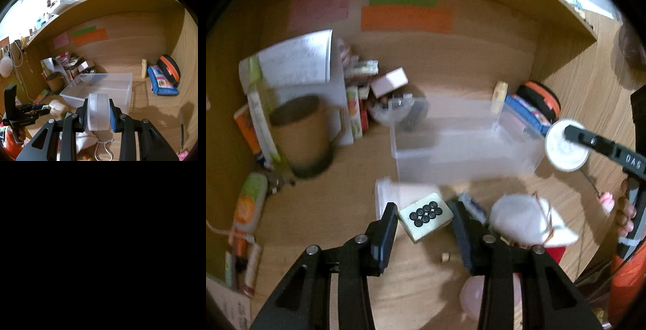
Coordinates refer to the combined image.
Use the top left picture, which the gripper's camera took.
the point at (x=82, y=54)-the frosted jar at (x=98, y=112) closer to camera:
The frosted jar at (x=98, y=112).
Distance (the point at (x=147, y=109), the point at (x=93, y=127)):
8.5 in.
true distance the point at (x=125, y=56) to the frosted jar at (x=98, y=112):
14.0 in.
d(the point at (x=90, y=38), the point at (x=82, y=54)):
4.4 in.
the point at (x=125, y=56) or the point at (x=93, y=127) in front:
The point at (x=93, y=127).
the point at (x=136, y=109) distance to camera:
8.9 in.
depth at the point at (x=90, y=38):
14.4 in.
